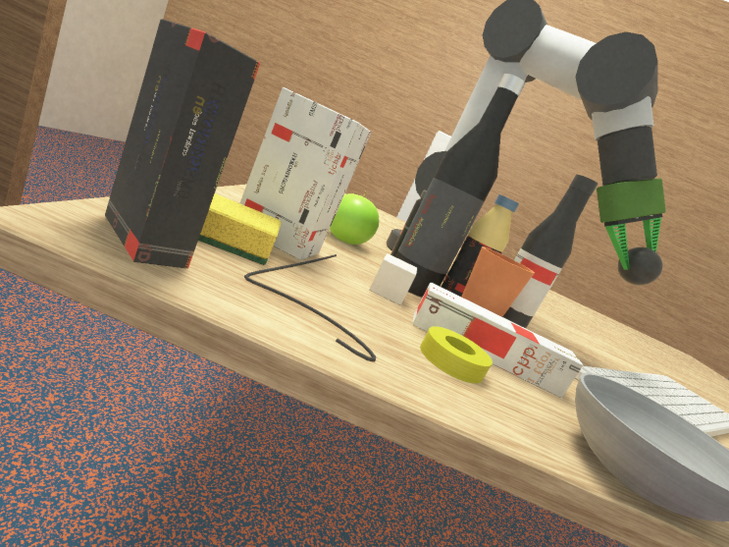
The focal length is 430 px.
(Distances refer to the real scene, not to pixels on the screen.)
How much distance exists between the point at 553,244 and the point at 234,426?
3.156ft

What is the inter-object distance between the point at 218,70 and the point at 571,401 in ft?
1.481

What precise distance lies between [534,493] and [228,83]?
0.357 m

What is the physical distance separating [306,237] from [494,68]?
482 mm

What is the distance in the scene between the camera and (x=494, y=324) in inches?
17.50

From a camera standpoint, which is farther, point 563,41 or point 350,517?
point 350,517

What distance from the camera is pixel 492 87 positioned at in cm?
73.2

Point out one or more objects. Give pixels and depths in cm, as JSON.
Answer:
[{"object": "cup", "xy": [495, 281], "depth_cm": 49.1}, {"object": "bottle", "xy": [548, 249], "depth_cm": 55.3}]

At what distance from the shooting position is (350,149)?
479 mm

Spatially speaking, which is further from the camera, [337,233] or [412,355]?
[337,233]

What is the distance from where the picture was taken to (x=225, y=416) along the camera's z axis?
1.177 metres

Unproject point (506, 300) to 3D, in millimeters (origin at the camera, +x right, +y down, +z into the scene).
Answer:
(167, 32, 500)

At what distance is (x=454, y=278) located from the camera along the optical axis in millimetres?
597

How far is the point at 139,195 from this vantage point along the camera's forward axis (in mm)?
321

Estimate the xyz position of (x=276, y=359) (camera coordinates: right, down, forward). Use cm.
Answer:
(-6.0, 5.9, 29.1)

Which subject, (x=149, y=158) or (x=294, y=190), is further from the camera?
(x=294, y=190)

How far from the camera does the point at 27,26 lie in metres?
1.212

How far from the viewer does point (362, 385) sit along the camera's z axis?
0.294 metres
